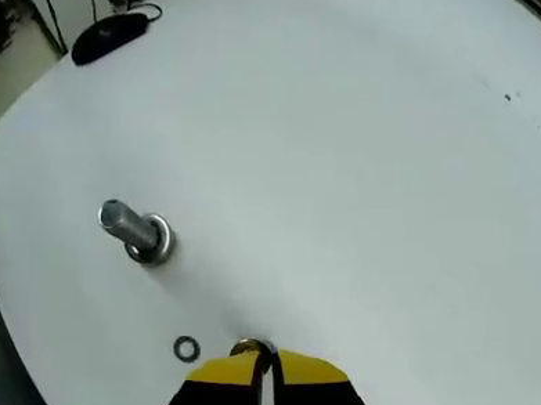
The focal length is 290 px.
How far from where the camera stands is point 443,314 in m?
0.18

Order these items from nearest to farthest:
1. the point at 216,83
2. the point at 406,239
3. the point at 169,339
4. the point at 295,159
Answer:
1. the point at 169,339
2. the point at 406,239
3. the point at 295,159
4. the point at 216,83

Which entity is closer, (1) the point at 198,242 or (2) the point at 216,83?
(1) the point at 198,242

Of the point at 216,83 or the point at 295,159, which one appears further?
the point at 216,83

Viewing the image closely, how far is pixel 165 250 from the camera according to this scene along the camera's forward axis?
18.9 cm

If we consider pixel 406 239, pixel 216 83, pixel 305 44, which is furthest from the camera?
pixel 305 44

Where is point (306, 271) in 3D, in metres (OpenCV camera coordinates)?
(0.025, 0.048, 0.197)

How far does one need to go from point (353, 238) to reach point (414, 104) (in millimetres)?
159

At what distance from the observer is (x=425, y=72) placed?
0.905 ft

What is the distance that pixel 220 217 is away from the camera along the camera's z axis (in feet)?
0.70

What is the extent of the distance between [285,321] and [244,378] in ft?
0.36

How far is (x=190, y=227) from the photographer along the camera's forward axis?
211mm

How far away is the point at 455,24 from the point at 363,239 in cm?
41.2

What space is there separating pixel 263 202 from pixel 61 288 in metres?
0.19

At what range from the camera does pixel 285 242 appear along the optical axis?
0.673 feet

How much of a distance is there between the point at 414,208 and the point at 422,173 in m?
0.04

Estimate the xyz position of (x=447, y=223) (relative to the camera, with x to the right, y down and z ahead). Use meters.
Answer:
(0.146, 0.015, 0.209)

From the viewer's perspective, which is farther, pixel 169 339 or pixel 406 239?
pixel 406 239

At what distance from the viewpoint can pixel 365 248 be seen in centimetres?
20.3

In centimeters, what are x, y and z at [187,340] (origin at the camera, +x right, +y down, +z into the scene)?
(-5.7, 9.5, 17.9)

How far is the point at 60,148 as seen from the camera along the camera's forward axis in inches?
9.71

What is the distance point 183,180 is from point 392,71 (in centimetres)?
24.1

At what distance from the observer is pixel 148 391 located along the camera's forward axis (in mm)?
164
